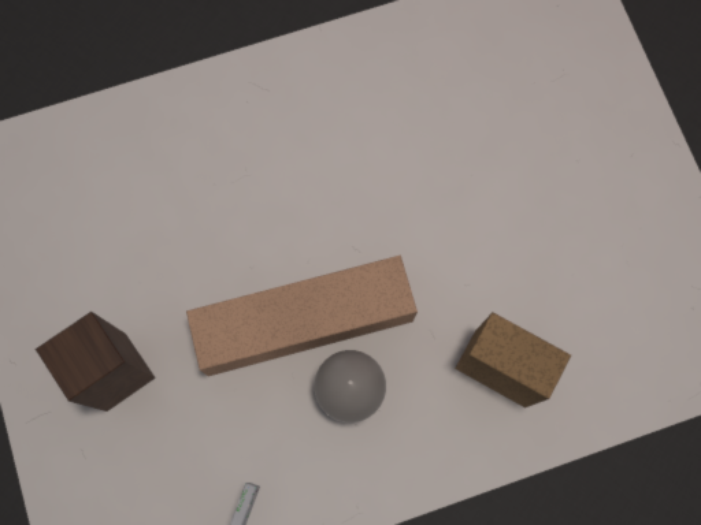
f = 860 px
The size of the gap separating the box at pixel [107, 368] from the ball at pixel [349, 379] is 131 mm.
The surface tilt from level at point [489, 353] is 1°.
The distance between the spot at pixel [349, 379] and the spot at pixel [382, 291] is 75 mm.
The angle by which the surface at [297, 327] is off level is 0°.
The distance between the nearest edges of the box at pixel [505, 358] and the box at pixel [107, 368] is 245 mm.
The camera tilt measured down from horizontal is 76°.
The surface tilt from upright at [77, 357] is 90°.
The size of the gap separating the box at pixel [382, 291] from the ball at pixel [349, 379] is 12 mm.
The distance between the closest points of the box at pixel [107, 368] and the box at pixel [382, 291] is 42 mm.
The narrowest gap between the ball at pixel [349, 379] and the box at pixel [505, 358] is 60 mm.
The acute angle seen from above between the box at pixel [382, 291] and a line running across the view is 15°.
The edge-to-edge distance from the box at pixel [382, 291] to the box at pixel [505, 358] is 48 mm.
